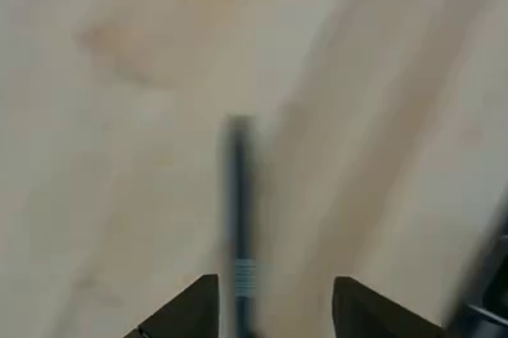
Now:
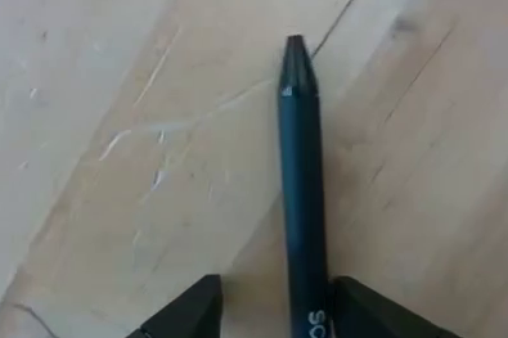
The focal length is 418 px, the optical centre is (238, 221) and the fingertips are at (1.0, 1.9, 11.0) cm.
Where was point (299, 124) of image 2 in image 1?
[237, 164]
